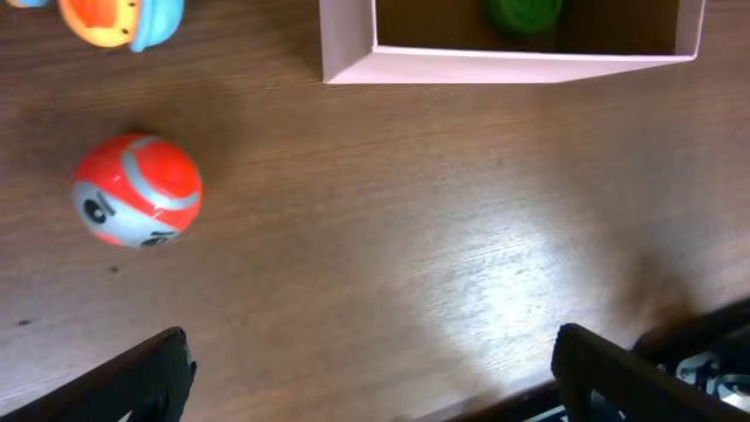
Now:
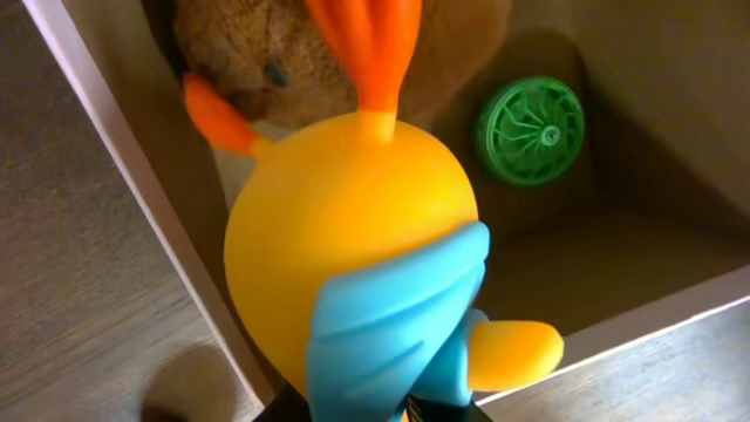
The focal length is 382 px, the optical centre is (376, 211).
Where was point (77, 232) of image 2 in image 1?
out of view
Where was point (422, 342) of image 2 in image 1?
moved
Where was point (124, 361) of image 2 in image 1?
[146, 73]
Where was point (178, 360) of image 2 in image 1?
[199, 93]
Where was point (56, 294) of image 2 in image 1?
out of view
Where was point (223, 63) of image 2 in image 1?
out of view
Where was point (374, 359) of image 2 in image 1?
out of view
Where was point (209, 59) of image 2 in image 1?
out of view
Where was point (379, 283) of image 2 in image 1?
out of view
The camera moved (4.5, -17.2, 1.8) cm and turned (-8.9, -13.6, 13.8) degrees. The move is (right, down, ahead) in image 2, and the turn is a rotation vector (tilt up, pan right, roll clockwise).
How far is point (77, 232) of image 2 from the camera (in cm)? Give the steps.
Same point in image 1: out of view, so can't triangulate
Depth by eye ≈ 19.2 cm
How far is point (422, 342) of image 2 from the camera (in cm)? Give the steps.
Same point in image 1: it moved, so can't triangulate
Depth by eye ≈ 7.1 cm
